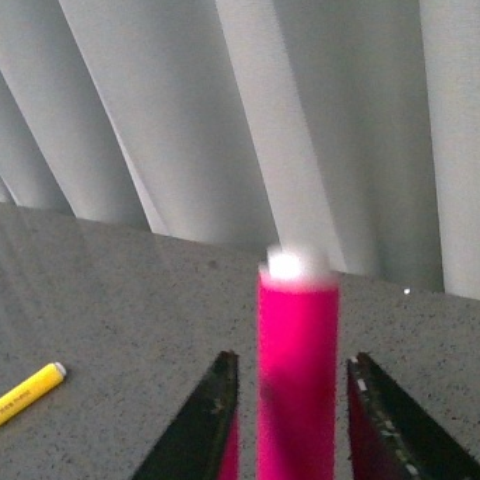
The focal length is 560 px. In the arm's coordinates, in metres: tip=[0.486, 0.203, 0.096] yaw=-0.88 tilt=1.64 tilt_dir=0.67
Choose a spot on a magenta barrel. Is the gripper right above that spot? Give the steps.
Magenta barrel: pixel (295, 431)
Spot straight below the gripper: (278, 368)
Error right in the image: about 0.001 m
Error up in the image: about -0.010 m
Image right, in the arm's axes = (cos(yaw), sin(yaw)) = (cos(-0.88), sin(-0.88)) = (0.637, -0.771)
Image up, in the arm's axes = (-sin(yaw), cos(yaw)) = (0.771, 0.637)
Move = error right * image right + error up * image up = 0.001 * (0.637, -0.771) + (-0.010) * (0.771, 0.637) = (-0.007, -0.007) m
Goal = tip + move = (0.486, 0.203) + (-0.007, -0.007) = (0.479, 0.196) m
Length of the move = sqrt((-0.007)^2 + (-0.007)^2) = 0.010 m
Lined up (within 0.02 m)? 0.010 < 0.02, so yes
